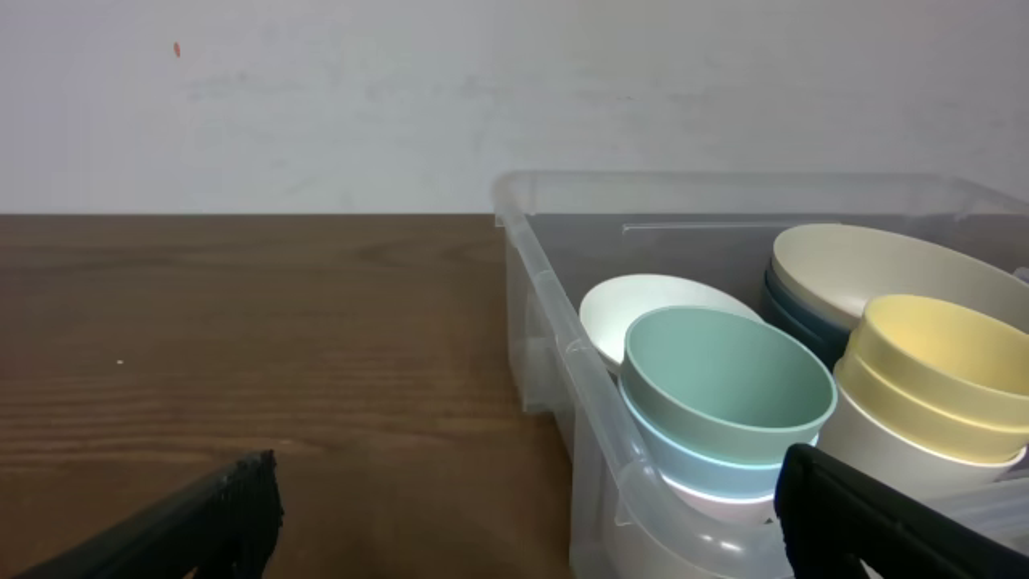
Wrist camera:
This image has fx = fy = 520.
If things can only be pushed rightward in the camera's view, which of the teal cup near <727, 385> or the yellow cup near <941, 351> should be pushed to widen the gap between them?
Answer:
The yellow cup
Which way would a fan aimed from the yellow cup near <941, 351> at the teal cup near <727, 385> push the air, right or left as seen by the camera?
Answer:
Left
